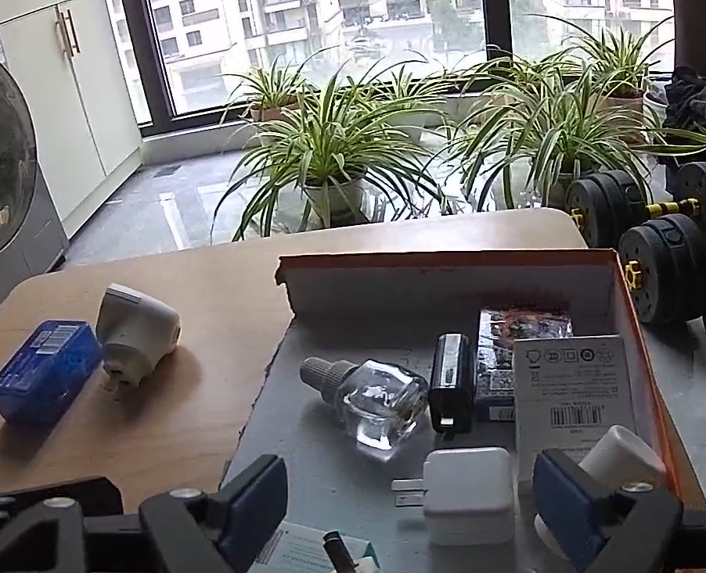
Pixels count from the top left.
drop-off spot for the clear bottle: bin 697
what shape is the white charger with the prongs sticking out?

squarish with rounded corners

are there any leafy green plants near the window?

yes, several

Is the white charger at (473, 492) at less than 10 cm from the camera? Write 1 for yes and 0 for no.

0

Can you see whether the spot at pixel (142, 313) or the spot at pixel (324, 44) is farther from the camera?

The spot at pixel (324, 44).

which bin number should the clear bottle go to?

bin 697

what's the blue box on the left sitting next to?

it's next to a white plug-in device on the table.

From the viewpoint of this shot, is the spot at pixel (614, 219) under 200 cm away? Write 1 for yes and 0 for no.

1

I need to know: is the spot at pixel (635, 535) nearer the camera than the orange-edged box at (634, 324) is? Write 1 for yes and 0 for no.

1

